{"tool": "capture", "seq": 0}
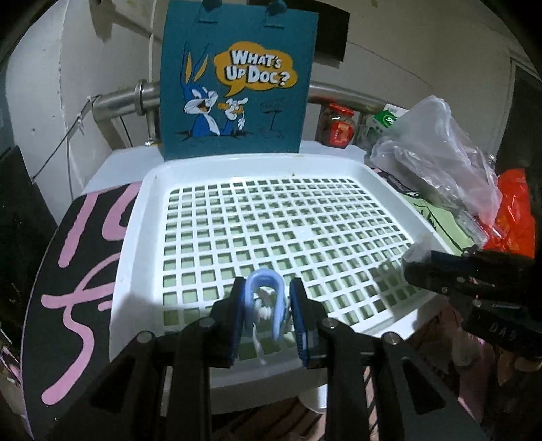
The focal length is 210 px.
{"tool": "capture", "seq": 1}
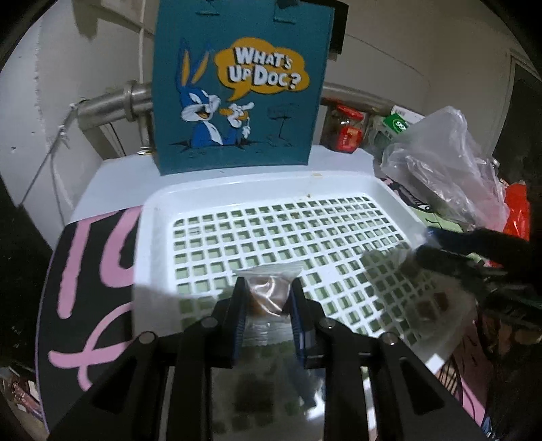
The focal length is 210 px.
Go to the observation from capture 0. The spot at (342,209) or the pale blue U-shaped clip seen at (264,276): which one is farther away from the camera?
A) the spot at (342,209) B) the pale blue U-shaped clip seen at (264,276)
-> A
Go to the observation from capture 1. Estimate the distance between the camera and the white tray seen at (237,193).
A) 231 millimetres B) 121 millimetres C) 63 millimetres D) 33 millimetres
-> A
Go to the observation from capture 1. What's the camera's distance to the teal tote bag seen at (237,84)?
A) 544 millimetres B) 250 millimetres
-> B
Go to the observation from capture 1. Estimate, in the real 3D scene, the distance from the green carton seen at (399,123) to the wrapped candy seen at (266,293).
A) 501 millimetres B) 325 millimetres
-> A
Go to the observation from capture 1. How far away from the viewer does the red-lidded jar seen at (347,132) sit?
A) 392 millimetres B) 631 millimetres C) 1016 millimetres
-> A
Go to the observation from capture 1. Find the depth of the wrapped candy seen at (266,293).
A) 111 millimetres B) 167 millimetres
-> A
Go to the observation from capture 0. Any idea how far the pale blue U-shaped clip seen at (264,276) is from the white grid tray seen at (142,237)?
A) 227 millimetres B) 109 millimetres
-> B
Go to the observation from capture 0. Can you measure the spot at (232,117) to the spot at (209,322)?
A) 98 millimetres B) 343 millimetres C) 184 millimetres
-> B
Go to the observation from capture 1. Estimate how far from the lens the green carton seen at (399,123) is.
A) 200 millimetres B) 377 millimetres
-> B
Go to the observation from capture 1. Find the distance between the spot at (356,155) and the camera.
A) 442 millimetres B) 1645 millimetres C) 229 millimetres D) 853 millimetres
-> A
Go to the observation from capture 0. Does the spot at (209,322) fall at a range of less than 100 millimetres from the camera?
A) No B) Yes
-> B
